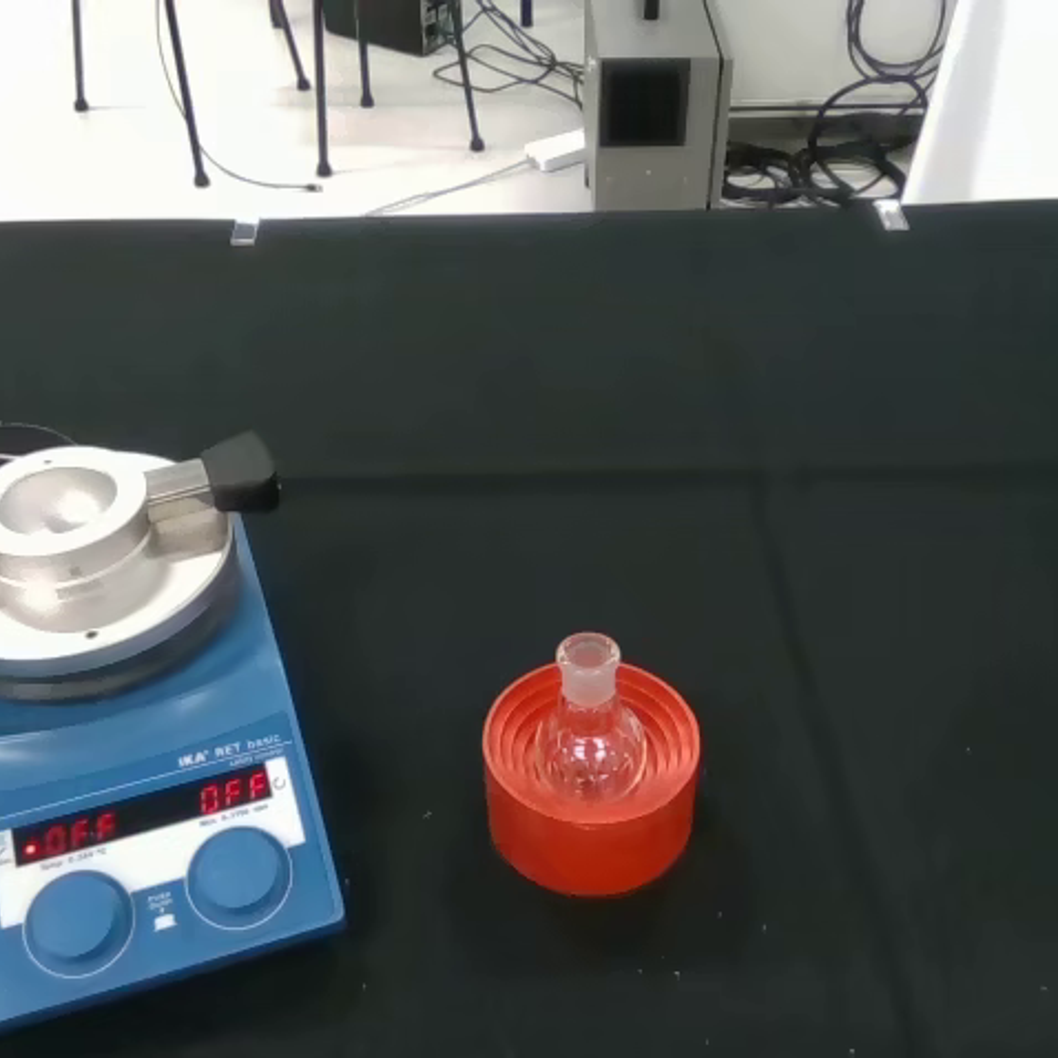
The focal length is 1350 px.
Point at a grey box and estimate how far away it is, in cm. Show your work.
Location: (656, 100)
Edges: (585, 105), (727, 105)
Size in pixels = 727 − 585 = 142 px
Actual size ≈ 23.4 cm
Distance from the camera = focal length × actual size / size in pixels = 1350 × 23.4 / 142 = 222.5 cm
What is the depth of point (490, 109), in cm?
294.1
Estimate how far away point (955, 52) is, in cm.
181.2
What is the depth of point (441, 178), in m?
2.70
